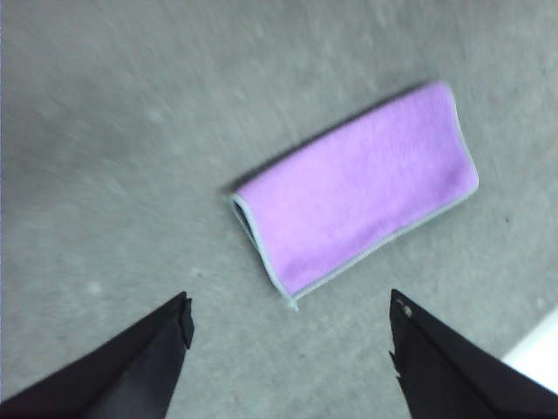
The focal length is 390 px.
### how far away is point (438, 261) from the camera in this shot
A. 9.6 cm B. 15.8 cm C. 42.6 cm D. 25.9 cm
C

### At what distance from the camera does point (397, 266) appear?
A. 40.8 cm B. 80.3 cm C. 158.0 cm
A

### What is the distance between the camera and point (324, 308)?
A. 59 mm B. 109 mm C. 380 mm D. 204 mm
C

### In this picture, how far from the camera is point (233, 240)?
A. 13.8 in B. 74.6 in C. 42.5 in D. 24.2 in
A

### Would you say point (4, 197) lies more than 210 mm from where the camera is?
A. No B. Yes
B

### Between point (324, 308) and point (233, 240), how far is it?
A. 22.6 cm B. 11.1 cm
B

